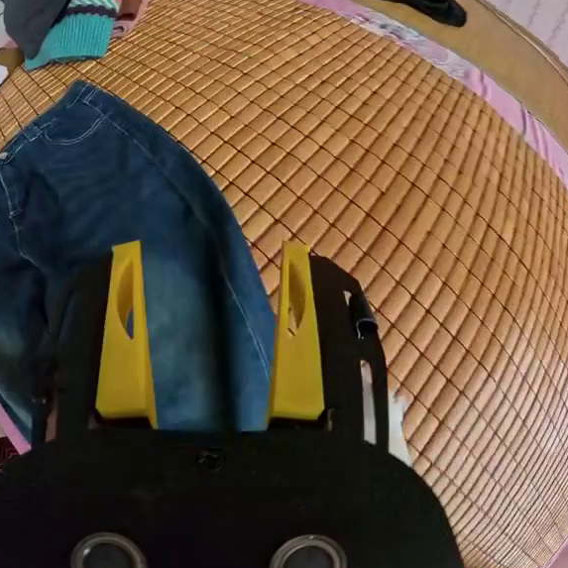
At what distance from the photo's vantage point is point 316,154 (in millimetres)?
323

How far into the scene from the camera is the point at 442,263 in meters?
0.309

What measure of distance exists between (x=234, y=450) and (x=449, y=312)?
1.037ft

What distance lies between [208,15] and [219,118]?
33.3 cm

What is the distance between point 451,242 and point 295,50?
383 millimetres

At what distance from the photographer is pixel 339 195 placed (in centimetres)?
31.3

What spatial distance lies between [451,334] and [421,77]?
0.421 m

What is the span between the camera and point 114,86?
0.321 metres

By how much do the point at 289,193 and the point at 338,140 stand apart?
0.108 metres

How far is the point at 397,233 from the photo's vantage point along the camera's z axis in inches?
12.23

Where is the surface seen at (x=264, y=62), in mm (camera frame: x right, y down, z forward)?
(-13, -345, 356)

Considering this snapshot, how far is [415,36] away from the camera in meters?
0.432

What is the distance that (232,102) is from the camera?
12.96 inches

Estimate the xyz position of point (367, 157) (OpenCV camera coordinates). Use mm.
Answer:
(112, -155, 330)

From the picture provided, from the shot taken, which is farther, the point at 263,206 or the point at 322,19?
the point at 322,19

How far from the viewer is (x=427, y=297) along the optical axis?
11.74 inches

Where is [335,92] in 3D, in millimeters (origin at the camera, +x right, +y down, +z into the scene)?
(90, -273, 353)

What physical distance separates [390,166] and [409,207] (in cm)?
6.0

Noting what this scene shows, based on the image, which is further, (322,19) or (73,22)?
(322,19)

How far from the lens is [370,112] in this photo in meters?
0.349

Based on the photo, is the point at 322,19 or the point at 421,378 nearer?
the point at 421,378
